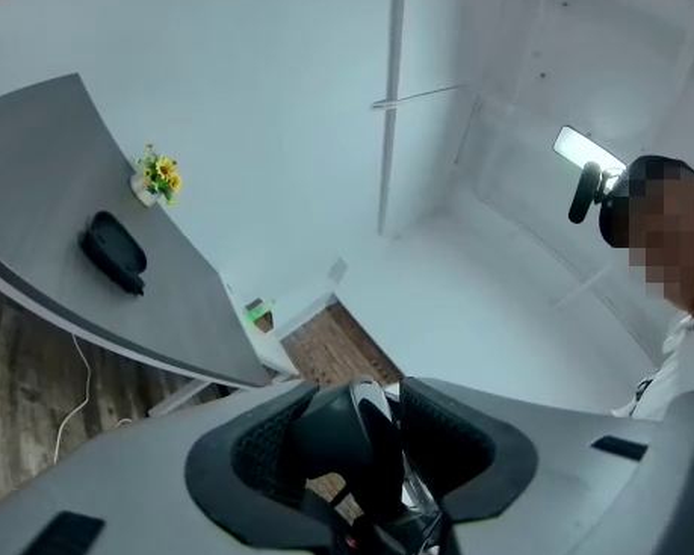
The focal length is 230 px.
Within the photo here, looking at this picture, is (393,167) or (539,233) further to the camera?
(539,233)

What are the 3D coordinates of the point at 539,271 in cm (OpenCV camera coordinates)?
(190.3, -4.6, 185.1)

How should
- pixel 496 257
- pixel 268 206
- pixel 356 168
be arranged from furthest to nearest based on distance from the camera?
pixel 496 257, pixel 356 168, pixel 268 206

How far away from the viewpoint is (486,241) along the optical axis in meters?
2.22

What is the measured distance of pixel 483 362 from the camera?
5.550ft

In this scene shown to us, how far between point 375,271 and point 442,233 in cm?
89.6

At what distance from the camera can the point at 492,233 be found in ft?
6.94

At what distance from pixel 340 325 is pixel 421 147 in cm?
168.5

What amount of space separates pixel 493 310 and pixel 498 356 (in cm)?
42.4

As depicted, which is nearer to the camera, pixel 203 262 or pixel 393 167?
pixel 203 262

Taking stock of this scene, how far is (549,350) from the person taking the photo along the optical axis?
5.351ft

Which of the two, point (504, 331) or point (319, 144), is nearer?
point (319, 144)

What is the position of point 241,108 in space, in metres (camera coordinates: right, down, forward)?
(-0.448, -0.697, 0.771)

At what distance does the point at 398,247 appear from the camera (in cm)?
230.6

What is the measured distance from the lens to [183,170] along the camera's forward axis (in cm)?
81.2

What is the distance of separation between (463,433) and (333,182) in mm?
1485

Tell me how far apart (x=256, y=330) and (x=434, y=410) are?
1466 mm

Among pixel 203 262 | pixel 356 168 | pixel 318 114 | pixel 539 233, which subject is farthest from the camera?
pixel 539 233

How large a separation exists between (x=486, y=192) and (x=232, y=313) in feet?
7.72

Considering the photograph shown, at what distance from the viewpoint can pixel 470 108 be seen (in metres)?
1.48

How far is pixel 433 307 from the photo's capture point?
196.8 cm

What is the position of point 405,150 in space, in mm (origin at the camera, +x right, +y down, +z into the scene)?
(416, -911, 1468)

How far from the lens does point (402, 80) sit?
101.4 cm
